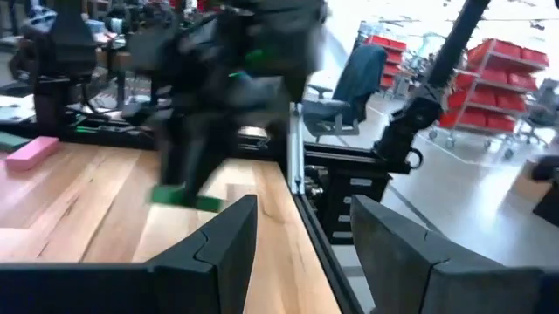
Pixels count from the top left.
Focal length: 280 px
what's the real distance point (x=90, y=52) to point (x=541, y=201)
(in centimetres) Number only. 357.2
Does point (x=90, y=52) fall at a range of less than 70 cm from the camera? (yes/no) Yes.
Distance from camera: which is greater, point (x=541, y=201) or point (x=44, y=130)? point (x=541, y=201)
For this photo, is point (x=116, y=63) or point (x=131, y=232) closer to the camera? point (x=131, y=232)
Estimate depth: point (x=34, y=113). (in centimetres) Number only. 44.4
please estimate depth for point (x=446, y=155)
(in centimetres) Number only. 391.8
